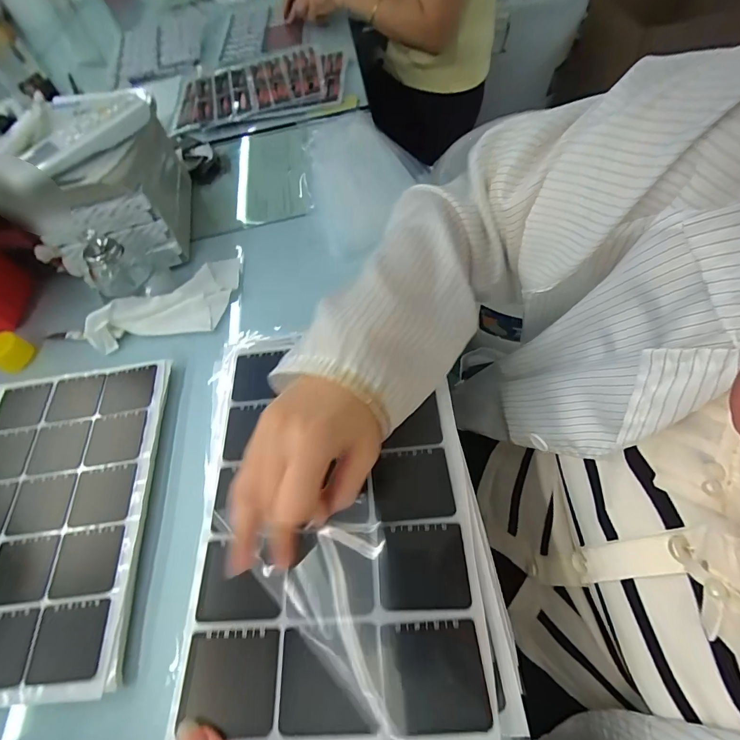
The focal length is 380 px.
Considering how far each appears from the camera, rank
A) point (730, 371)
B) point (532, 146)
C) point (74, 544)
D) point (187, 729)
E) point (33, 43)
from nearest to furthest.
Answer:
point (730, 371)
point (187, 729)
point (532, 146)
point (74, 544)
point (33, 43)

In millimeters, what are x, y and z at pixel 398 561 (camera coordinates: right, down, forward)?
(18, 124, 249)

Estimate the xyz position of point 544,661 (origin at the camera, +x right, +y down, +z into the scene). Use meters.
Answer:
(0.152, 0.256, 0.343)

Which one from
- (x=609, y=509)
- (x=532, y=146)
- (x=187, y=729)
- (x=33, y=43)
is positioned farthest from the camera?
(x=33, y=43)

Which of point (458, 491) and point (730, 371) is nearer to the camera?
point (730, 371)

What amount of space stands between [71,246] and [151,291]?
9.3 cm

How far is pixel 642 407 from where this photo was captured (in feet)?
0.687

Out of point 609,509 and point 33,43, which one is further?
point 33,43

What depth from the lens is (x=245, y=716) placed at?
234mm

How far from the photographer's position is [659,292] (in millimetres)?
217

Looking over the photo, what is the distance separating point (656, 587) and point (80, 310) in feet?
2.088

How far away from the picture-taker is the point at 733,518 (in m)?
0.189

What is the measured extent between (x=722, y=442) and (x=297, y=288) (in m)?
0.448

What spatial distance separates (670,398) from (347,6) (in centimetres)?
103.1

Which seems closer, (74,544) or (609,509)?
(609,509)

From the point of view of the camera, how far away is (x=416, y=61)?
2.708 ft

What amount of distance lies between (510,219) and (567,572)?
0.284m

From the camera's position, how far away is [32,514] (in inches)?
12.98

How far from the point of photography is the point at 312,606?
0.238 m

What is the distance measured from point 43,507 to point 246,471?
252 mm

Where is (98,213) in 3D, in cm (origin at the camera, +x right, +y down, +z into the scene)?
(-29.6, -17.0, 40.1)

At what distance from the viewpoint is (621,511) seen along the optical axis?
245 mm

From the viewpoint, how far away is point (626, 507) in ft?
0.795
